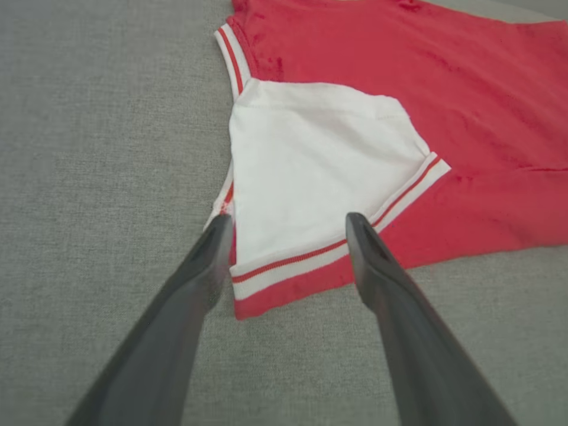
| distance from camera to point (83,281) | 15 centimetres |
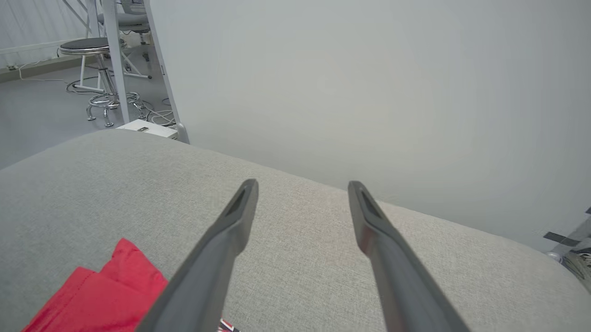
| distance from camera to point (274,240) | 33 centimetres |
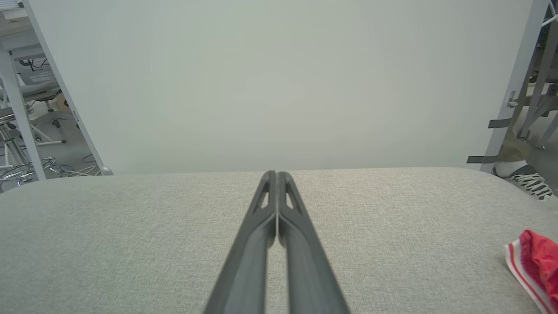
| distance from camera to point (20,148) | 125 centimetres |
